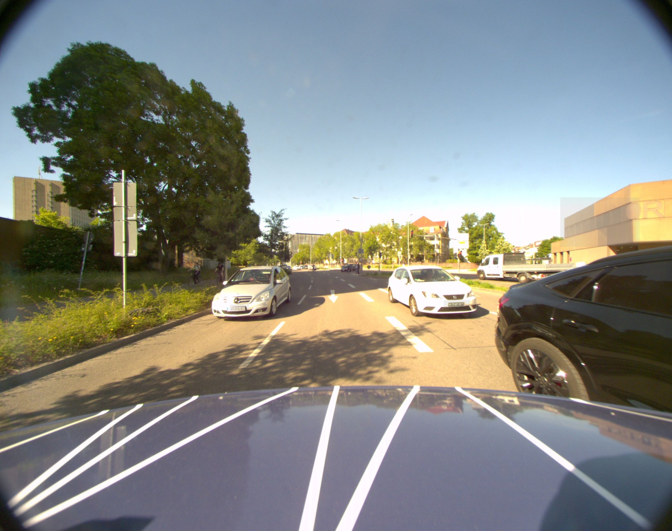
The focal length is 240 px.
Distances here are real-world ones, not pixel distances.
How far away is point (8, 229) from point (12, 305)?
1693 cm

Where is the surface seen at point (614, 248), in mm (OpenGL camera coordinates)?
(25841, 1837, -22007)

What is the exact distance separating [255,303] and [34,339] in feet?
13.1

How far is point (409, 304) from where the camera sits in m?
7.01

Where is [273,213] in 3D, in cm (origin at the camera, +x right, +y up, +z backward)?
(-636, 543, -2360)

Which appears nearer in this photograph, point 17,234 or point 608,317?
point 608,317

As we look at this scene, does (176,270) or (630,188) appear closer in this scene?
(630,188)

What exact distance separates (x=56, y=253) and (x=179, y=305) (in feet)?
72.5

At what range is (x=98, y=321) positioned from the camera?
5.46 meters

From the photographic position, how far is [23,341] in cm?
377

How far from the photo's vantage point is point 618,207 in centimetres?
2048

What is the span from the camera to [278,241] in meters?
24.5

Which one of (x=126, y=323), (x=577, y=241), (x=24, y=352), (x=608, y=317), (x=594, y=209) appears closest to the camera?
(x=608, y=317)

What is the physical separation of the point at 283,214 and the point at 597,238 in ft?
105

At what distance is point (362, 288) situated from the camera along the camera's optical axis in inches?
638

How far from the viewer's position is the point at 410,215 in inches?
2103

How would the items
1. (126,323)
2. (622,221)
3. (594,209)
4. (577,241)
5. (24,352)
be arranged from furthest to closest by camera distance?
1. (577,241)
2. (594,209)
3. (622,221)
4. (126,323)
5. (24,352)

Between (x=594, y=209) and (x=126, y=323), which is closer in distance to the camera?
(x=126, y=323)

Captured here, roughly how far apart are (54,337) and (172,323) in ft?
8.06

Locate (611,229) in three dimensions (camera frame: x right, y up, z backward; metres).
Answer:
(24.97, 3.50, -21.46)

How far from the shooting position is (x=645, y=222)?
18.7m

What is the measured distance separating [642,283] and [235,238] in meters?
11.8

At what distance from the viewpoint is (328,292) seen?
47.9 ft
